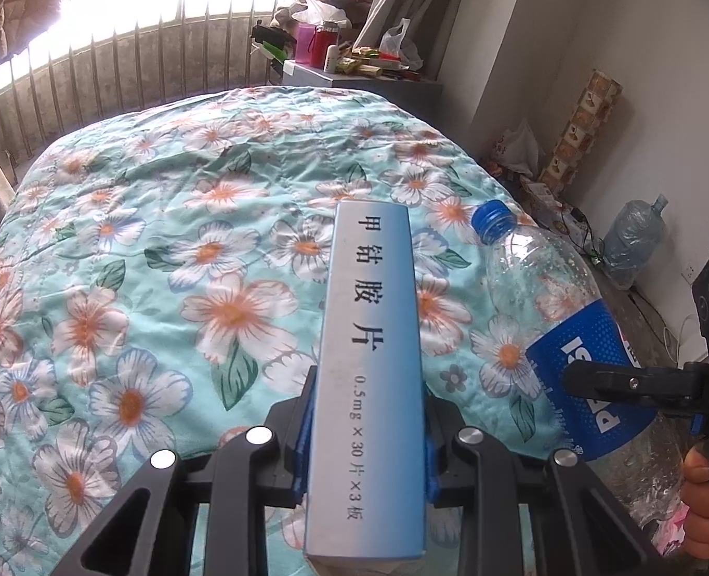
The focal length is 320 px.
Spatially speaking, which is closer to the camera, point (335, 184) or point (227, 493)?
point (227, 493)

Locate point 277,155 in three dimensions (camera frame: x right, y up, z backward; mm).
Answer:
(-74, 128, -284)

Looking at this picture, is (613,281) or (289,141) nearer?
(289,141)

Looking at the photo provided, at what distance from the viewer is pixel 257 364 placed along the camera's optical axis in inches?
6.25

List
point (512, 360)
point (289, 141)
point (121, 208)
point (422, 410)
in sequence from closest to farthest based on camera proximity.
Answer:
point (422, 410), point (512, 360), point (121, 208), point (289, 141)

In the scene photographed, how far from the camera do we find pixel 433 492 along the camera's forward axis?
7.5 centimetres

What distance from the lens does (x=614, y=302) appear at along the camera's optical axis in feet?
3.44

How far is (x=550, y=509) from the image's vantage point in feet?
0.19

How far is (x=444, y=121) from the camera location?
1.29m

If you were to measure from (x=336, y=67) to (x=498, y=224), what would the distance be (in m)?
0.98

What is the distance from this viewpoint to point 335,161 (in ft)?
0.96

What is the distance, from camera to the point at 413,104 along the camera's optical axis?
1.10 meters

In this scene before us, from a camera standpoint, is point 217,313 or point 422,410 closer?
point 422,410

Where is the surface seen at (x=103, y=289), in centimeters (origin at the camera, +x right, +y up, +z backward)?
(-16.7, 0.1, -16.5)

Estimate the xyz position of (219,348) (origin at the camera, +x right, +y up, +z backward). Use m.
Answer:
(-0.073, -0.032, -0.159)

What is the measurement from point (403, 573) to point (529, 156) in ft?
5.45

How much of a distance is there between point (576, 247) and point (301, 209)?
4.642 feet

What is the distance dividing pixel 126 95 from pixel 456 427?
232.3cm

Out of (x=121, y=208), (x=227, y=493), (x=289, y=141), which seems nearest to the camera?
(x=227, y=493)

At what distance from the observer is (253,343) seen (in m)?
0.17

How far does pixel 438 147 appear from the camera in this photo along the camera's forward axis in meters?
0.34

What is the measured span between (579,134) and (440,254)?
143.0 cm

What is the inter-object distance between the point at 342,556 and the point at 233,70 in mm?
2361
